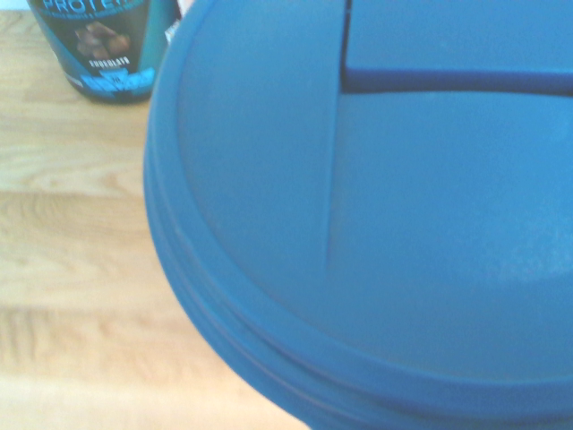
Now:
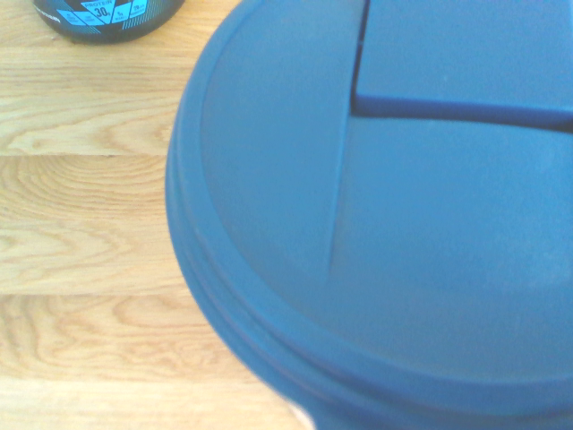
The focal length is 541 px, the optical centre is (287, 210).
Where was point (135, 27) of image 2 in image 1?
[144, 94]
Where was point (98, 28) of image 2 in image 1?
[112, 93]
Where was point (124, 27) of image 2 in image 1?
[135, 94]
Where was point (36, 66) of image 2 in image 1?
[60, 120]
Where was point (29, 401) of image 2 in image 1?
[23, 396]
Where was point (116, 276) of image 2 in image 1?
[106, 297]
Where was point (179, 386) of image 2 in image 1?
[147, 392]
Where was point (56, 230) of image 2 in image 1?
[61, 257]
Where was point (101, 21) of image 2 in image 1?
[115, 88]
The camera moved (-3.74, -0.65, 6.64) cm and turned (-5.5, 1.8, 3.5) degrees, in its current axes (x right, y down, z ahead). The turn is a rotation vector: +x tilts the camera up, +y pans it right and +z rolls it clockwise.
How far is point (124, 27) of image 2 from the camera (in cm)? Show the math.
Match in image 1: (135, 94)
Lens distortion: small
Without the rotation = (135, 94) rotated by (5.5, -1.8, -3.5) degrees = (104, 47)
Disparity in x = 104 − 124 = -20 px
Pixels from centre = 104 − 287 = -183 px
Depth = (focal length × move right − pixels from centre × move ahead) ÷ disparity = (541 × (-3.74) − (-183) × 6.64) ÷ (-20) = (-2023.34 − (-1215.12)) ÷ (-20) = -808.22 ÷ (-20) = 40.4 cm
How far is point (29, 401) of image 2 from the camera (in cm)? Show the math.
Match in image 1: (23, 396)
Lens distortion: small
Without the rotation = (23, 396) rotated by (5.5, -1.8, -3.5) degrees = (20, 358)
Disparity in y = 358 − 401 = -43 px
Pixels from centre = 358 − 210 = 148 px
Depth = (focal length × move down − pixels from centre × move ahead) ÷ disparity = (541 × (-0.65) − 148 × 6.64) ÷ (-43) = (-351.65 − 982.72) ÷ (-43) = -1334.37 ÷ (-43) = 31.0 cm
